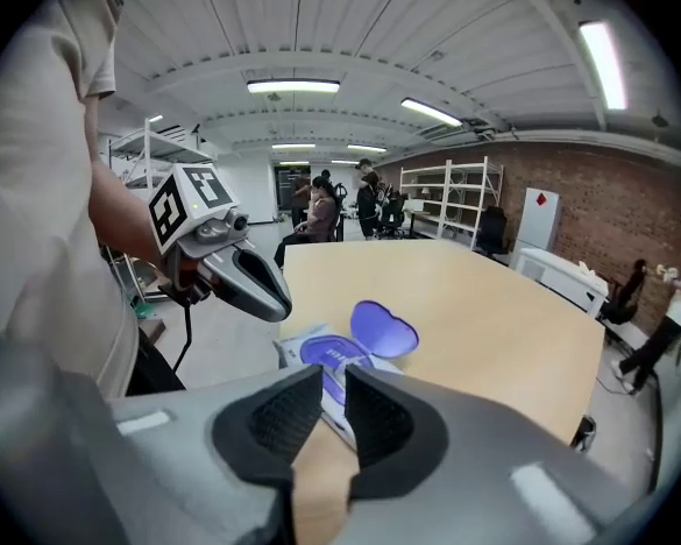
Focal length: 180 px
Distance, the pack seen at column 327, row 355 to the point at column 228, row 327? In centimetres, please. Leave out the unit.
158
The point at column 402, row 158 is how far from the point at column 480, row 205? In centimetres, please. Leave out the unit.
349
For the pack seen at column 327, row 355 and the point at column 238, row 164, which is farther from the camera?
point at column 238, row 164
What's the 3D distance the point at column 433, row 126 to the point at column 286, row 135? In centimetres, please. Leave out the unit.
386
Need depth of the point at column 286, row 135 from the camera. In centimetres, please. Leave out the unit.
421
